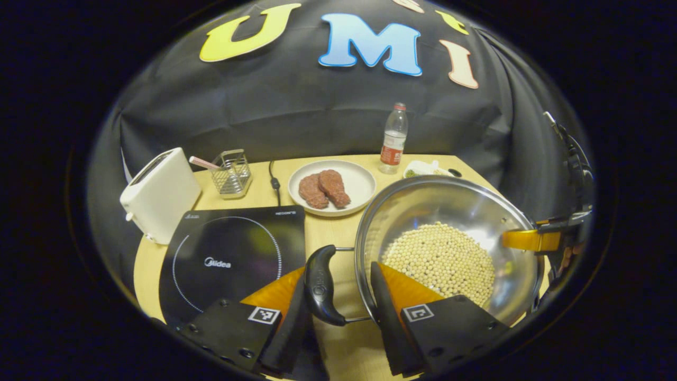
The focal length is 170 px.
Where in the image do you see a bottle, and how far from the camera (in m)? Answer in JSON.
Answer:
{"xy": [394, 138], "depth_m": 0.415}

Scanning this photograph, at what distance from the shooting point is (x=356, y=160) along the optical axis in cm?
55.9

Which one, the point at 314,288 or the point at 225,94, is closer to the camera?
the point at 314,288

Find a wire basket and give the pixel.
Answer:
[231,172]

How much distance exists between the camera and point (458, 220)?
23.1 cm

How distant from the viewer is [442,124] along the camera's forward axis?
0.52 metres

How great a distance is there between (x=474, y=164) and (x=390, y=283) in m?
0.88

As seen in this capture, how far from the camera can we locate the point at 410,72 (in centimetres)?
38.3

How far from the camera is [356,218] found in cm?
35.2

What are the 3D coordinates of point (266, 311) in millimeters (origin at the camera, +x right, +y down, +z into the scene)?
(-38, 73, 62)

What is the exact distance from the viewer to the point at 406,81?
0.41m

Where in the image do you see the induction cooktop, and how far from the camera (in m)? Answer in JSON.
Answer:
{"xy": [232, 254], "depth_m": 0.205}

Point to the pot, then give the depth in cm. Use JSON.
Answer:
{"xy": [449, 211], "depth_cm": 23.7}

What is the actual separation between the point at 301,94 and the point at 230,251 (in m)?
0.48

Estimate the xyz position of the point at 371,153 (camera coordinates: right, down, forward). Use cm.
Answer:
(12.7, -16.3, 61.7)

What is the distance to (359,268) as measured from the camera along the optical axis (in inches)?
4.94

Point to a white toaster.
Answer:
(158,193)

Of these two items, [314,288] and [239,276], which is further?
[239,276]

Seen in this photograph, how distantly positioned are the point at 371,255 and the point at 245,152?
0.54 metres

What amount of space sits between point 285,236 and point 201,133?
0.51m

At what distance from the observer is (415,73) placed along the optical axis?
385 millimetres

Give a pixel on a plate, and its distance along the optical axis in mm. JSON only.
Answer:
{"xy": [359, 184], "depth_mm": 435}
